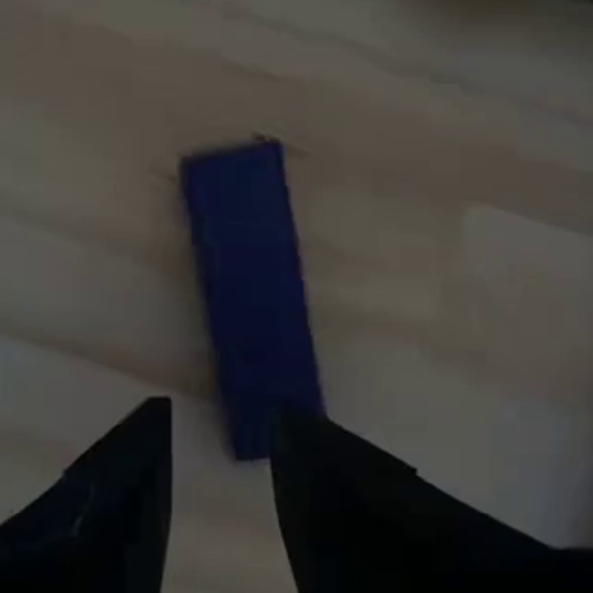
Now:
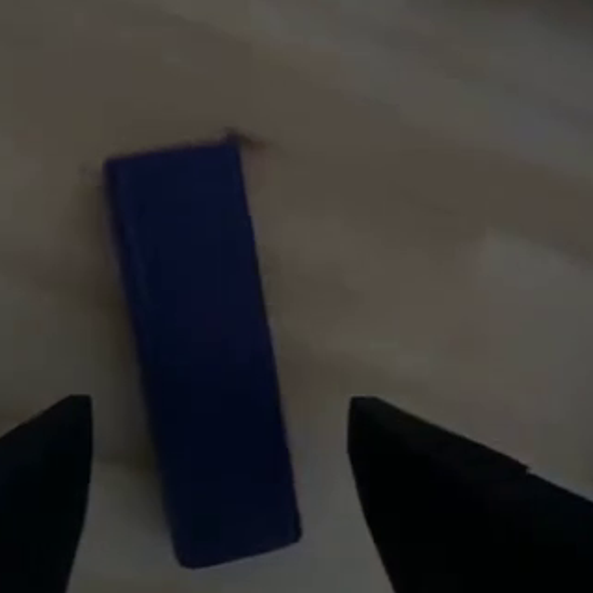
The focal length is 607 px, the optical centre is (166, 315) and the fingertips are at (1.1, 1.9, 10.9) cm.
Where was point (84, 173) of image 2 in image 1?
[153, 171]
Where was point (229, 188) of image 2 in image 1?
[274, 181]
